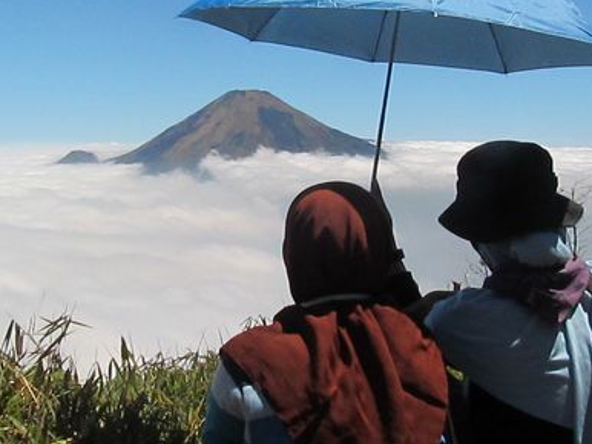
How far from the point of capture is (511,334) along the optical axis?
207cm

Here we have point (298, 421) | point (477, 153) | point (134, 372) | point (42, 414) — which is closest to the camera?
point (298, 421)

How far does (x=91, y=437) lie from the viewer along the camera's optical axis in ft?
9.95

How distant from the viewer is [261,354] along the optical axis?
1.67m

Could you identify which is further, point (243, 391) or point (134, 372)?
point (134, 372)

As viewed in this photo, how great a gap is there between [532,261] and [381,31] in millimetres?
2162

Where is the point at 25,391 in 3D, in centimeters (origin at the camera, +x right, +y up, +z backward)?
(-108, -67, -299)

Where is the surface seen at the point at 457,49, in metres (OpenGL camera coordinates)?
(0.81, 0.86, -3.84)

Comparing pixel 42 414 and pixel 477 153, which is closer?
pixel 477 153

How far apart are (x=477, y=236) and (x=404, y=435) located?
0.66 m

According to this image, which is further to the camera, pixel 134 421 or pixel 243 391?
pixel 134 421

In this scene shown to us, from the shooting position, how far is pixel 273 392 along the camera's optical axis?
1649mm

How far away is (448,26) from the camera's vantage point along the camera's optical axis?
376cm

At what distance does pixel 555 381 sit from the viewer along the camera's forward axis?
6.80ft

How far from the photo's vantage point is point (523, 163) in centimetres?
209

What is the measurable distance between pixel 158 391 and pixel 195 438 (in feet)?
1.79

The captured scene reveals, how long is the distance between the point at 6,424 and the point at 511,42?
2815 millimetres

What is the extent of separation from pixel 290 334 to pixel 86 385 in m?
1.80

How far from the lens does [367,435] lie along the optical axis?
65.6 inches

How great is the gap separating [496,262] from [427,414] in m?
0.57

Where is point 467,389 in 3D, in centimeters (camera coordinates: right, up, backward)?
(49, -48, -222)

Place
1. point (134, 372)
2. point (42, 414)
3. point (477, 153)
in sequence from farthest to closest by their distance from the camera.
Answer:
point (134, 372) → point (42, 414) → point (477, 153)

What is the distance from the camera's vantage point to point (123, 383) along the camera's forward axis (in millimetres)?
3621
